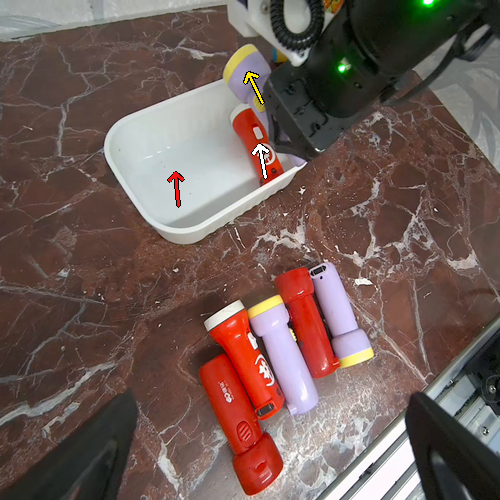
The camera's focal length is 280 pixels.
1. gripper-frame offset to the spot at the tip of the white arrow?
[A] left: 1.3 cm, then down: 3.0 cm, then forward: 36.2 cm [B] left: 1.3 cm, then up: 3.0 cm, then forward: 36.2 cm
B
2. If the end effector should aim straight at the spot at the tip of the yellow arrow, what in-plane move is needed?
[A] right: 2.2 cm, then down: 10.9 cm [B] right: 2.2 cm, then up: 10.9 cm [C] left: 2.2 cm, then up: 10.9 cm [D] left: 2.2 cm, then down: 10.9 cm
C
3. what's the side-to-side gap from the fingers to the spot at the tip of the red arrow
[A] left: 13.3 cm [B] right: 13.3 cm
A
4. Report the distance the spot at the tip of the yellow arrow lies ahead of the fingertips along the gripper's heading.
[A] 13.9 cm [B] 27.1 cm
B
